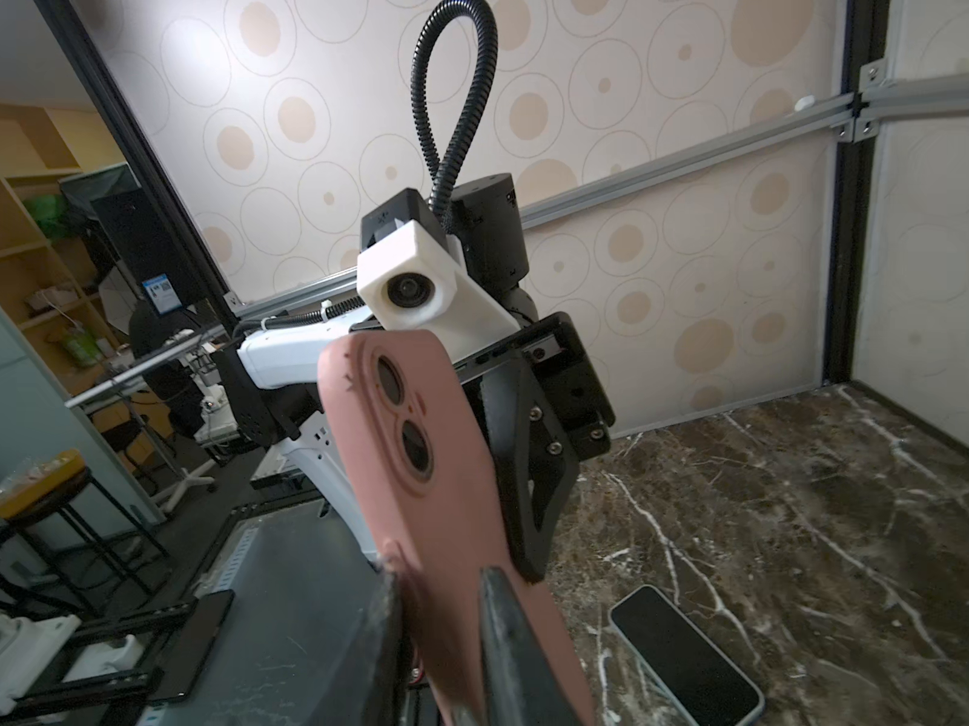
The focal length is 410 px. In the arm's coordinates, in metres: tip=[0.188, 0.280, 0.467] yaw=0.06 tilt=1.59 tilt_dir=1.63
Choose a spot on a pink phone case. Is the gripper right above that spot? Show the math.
Pink phone case: pixel (432, 515)
Going straight down, the gripper lands at: (438, 591)
Gap right in the picture ≈ 0.001 m
Gap up in the picture ≈ 0.015 m
Picture right, in the arm's axes = (cos(yaw), sin(yaw)) = (cos(0.06), sin(0.06)) = (0.998, 0.060)
Picture up, in the arm's axes = (-sin(yaw), cos(yaw)) = (-0.060, 0.998)
Move = gap right × picture right + gap up × picture up = 0.001 × (0.998, 0.060) + 0.015 × (-0.060, 0.998) = (0.000, 0.015) m
Goal = tip + move = (0.188, 0.280) + (0.000, 0.015) = (0.188, 0.295) m
Length of the move = √(0.000² + 0.015²) = 0.015 m
Lined up (within 0.02 m)? 0.015 < 0.02, so yes
